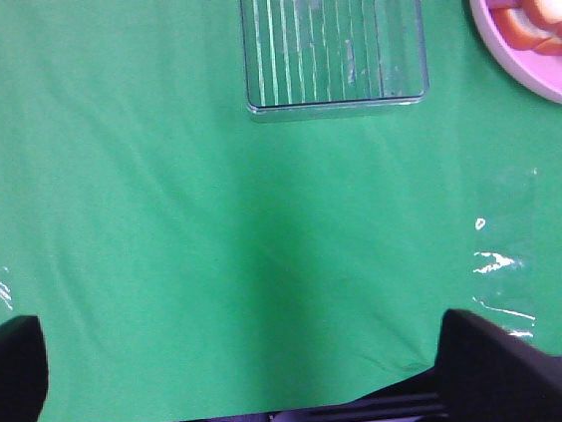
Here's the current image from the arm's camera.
Q1. Report fingertip-to-bread located at 518,32 range. In cm, please. A rough figure will do. Use a full sentence.
A1. From the end effector fingertips to the bread located at 518,32 it is 39 cm.

